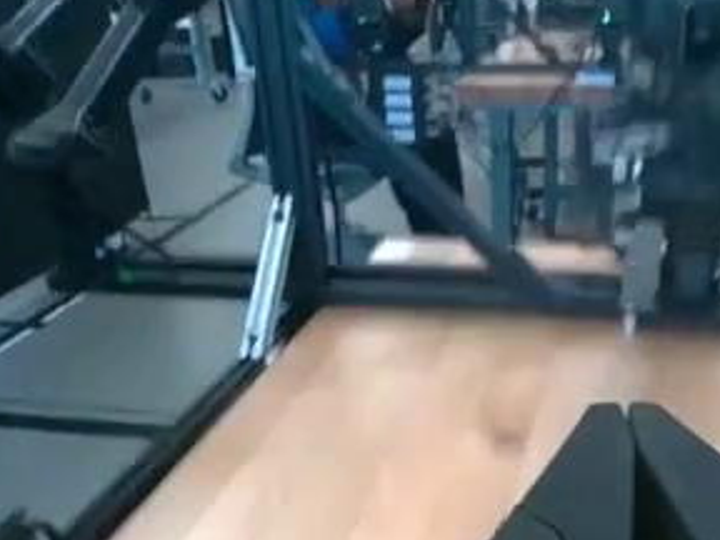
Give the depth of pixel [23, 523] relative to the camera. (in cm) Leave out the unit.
49.2
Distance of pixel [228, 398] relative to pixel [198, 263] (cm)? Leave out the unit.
27.1
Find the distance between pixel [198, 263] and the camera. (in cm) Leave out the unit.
89.4
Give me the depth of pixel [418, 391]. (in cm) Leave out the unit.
61.7
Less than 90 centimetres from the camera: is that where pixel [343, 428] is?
yes
